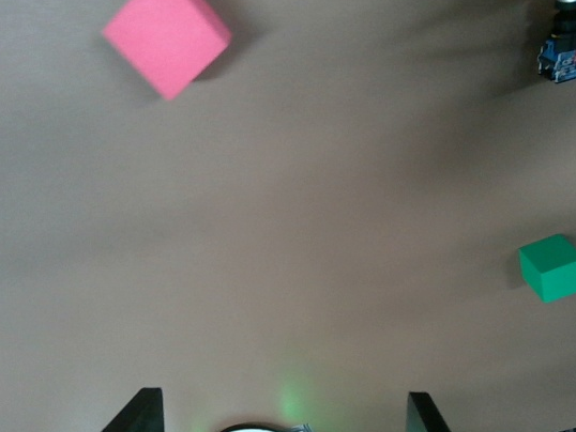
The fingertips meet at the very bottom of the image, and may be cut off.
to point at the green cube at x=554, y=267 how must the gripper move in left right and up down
Approximately 27.6 cm right and 2.6 cm up.
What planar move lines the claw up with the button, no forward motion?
Jog 22.4 cm right and 21.6 cm up.
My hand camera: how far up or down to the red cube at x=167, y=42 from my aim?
20.0 cm up in the wrist view.
